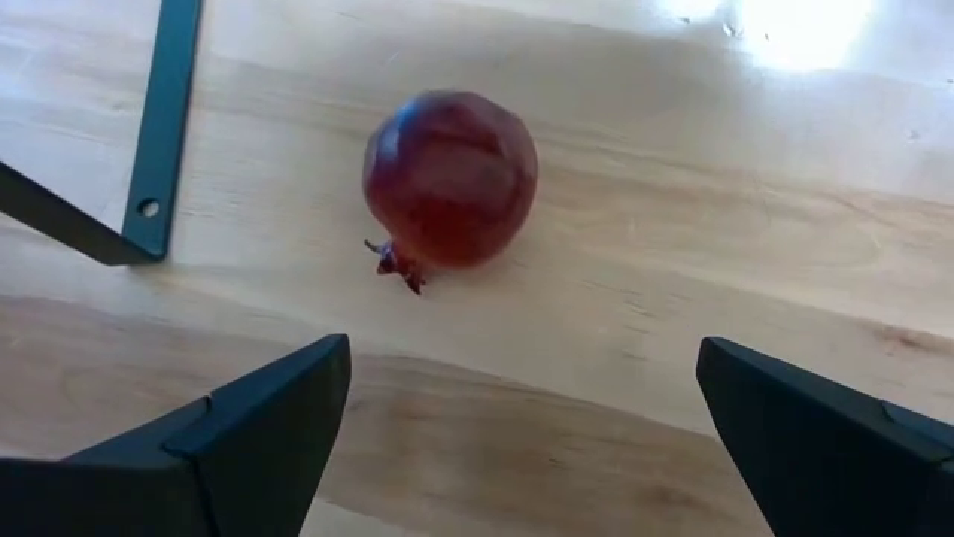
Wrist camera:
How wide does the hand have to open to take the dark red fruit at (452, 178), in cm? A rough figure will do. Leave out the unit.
4

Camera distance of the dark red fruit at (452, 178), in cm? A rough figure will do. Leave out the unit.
12

